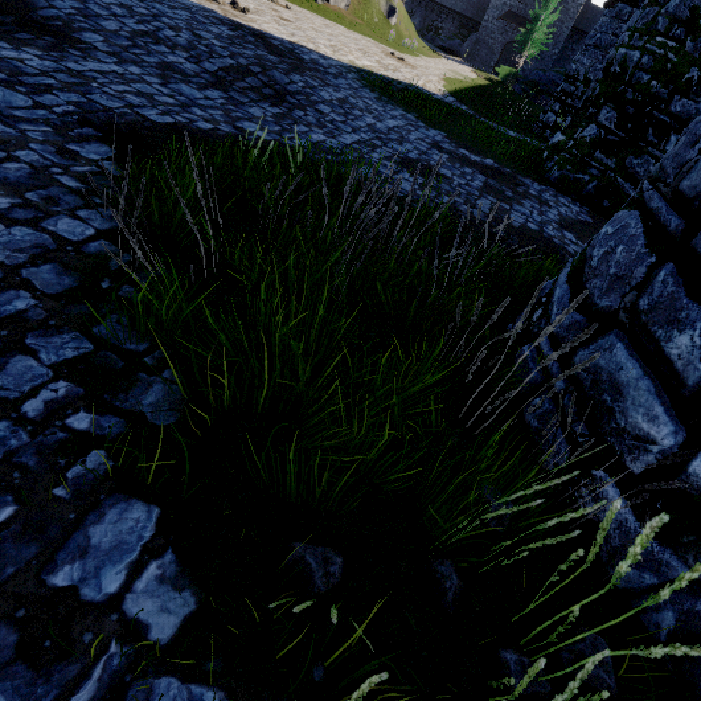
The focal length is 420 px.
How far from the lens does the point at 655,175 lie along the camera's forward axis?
3.26m

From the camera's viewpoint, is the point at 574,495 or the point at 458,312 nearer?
the point at 574,495

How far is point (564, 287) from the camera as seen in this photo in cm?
345

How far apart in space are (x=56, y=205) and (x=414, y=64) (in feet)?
68.3

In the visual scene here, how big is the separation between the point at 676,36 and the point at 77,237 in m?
12.7

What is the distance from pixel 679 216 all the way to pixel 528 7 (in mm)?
62886

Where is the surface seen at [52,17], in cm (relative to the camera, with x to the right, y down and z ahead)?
(-445, -502, 661)

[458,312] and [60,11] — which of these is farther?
[60,11]

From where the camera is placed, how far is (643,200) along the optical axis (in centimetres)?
306

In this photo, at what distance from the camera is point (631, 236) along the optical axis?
288 centimetres

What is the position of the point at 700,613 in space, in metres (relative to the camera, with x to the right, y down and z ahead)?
(1.88, 1.40, 2.16)

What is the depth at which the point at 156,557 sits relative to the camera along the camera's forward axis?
1.91 metres

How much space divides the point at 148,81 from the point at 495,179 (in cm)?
696

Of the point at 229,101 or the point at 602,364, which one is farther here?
the point at 229,101

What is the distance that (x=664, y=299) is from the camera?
243cm

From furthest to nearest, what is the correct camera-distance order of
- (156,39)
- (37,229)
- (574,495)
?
(156,39), (37,229), (574,495)

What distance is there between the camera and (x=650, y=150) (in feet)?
32.8

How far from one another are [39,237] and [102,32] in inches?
237

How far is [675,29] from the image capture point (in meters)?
8.99

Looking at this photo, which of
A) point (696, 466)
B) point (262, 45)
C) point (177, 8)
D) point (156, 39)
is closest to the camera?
point (696, 466)

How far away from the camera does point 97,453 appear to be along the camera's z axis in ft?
7.07

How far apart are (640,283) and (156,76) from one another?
23.4 feet

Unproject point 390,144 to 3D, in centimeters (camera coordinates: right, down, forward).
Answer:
(86, -416, 843)
